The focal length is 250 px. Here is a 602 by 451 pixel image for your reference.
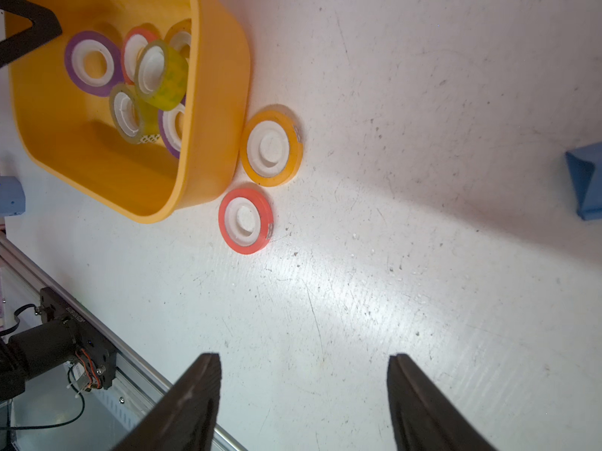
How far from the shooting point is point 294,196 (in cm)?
20.3

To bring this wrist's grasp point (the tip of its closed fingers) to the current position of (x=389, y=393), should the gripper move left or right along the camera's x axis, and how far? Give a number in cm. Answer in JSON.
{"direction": "right", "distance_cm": 2.9}

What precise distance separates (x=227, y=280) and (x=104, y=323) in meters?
0.257

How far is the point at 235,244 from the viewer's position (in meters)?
0.228

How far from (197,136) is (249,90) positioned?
0.226ft

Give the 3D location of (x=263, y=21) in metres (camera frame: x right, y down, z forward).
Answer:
(-0.028, -0.144, 0.192)

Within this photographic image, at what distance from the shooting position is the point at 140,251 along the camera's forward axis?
0.309 metres

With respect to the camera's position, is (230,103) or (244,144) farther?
(244,144)

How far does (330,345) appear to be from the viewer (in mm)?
207

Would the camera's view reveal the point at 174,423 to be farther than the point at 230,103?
No

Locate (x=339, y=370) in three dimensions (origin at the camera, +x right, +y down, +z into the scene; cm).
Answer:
(3.2, 11.1, 20.7)

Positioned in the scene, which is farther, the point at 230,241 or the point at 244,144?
the point at 230,241

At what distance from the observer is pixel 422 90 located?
151mm

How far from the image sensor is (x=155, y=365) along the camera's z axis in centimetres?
33.2

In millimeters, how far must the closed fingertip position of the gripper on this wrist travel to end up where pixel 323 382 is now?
143

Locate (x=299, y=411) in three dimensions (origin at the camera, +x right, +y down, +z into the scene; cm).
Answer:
(-0.1, 16.0, 23.3)

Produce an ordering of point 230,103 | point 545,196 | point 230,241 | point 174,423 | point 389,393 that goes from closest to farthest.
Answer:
point 174,423 → point 389,393 → point 545,196 → point 230,103 → point 230,241

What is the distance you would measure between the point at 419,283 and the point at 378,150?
0.088 meters

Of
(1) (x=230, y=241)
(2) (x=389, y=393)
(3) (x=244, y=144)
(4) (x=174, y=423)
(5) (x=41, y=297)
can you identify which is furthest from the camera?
(5) (x=41, y=297)

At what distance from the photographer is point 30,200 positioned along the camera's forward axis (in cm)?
42.7

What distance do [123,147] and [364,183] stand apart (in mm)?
277

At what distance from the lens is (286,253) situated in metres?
0.214

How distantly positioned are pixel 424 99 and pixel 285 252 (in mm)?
144

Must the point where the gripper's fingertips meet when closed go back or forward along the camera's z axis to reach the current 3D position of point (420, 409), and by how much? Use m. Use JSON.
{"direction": "back", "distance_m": 0.027}

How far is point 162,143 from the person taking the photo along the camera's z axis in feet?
0.862

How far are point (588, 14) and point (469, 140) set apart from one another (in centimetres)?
6.8

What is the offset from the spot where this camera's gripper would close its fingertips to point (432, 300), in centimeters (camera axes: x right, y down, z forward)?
(8.3, -0.4, 7.0)
